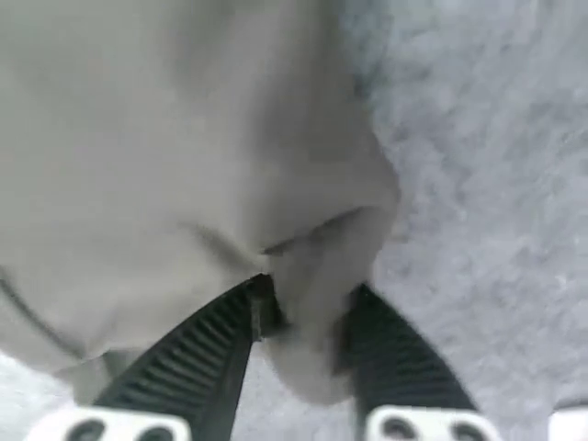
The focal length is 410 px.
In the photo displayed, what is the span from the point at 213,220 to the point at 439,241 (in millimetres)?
76

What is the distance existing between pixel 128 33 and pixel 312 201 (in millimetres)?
64

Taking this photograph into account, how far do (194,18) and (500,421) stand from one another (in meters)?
0.21

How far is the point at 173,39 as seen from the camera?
0.10 meters

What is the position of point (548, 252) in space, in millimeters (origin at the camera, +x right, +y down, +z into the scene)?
(82, 10, 139)

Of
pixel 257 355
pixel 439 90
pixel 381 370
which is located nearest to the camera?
pixel 381 370

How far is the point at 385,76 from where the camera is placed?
0.11 metres

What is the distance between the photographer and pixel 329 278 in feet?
0.41

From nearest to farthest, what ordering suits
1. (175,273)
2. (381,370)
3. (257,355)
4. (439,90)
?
(381,370) → (439,90) → (175,273) → (257,355)

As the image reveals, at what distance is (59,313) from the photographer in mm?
167

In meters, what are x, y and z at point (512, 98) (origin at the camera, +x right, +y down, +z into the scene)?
(0.057, -0.034, 0.114)

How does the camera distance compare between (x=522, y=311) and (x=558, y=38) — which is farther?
(x=522, y=311)

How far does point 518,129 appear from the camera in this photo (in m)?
0.12

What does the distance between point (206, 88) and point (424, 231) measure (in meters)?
0.08

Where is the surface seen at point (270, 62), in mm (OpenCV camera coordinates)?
(-8, -39, 103)

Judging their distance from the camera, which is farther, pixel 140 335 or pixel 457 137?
pixel 140 335

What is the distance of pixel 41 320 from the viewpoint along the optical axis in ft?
0.55

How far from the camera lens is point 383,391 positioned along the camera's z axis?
8.4 cm

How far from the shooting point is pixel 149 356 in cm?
9.1

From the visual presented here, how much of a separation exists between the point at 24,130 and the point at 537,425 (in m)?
0.24

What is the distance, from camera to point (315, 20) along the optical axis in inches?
3.95

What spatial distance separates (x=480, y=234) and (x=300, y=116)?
0.07m

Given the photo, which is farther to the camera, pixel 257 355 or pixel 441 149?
pixel 257 355
